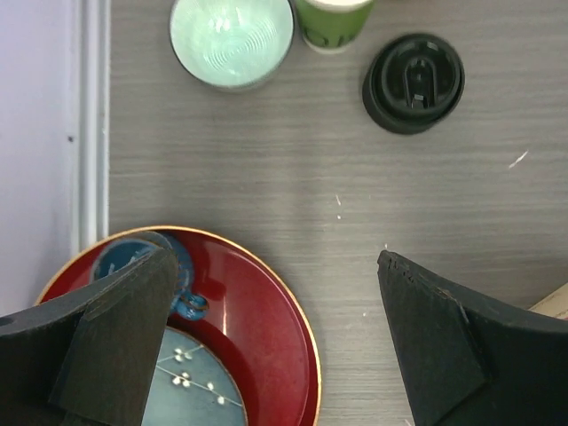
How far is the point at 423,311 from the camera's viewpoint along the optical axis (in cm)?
10.4

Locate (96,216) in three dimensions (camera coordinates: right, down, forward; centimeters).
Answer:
(-20.6, 0.2, 37.7)

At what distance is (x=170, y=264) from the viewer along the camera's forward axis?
144 mm

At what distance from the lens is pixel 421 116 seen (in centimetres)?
31.7

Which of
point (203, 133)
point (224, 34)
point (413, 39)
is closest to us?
point (413, 39)

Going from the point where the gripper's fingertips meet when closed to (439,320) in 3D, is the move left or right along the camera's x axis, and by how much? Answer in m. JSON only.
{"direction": "right", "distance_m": 0.045}

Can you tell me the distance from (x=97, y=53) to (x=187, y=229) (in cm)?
22.9

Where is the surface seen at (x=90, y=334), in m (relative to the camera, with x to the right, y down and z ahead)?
(-0.047, 0.029, 0.083)

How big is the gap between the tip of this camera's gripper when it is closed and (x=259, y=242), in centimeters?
21.2

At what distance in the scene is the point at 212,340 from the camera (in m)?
0.354

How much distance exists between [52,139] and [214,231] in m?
0.210

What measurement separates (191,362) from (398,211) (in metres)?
0.254

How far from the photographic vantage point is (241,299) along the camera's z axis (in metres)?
0.352

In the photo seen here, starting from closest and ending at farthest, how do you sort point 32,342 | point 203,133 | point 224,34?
point 32,342 → point 224,34 → point 203,133

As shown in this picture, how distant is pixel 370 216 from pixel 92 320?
30.3 cm

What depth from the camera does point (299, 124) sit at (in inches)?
14.19

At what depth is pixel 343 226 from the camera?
1.168 feet

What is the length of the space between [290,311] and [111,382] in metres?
0.262

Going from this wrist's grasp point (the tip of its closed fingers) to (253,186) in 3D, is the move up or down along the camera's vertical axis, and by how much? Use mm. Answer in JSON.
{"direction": "up", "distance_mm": 47}

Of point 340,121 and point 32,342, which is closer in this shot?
point 32,342

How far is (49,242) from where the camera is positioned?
1.237ft

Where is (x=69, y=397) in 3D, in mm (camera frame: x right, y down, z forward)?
(-47, 40, 75)

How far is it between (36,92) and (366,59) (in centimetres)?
34.3

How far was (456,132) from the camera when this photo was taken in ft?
1.157

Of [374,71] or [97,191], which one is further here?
[97,191]

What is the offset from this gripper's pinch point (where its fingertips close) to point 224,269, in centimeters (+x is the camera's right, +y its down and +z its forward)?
(-5.8, 3.7, 20.1)

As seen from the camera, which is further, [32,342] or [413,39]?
[413,39]
